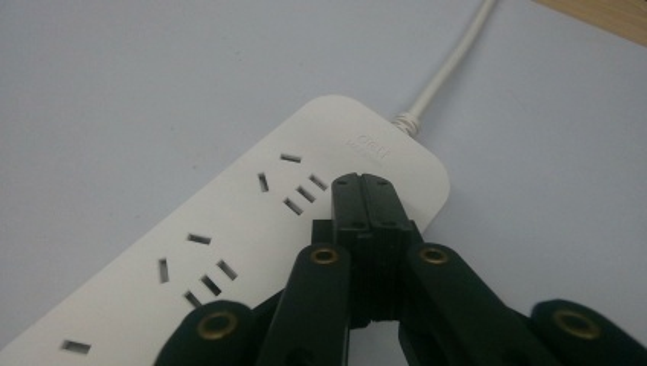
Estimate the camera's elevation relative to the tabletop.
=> It's 13.4 cm up.
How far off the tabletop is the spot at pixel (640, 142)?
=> Its height is 0.0 cm.
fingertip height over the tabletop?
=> The drop is 3.1 cm.
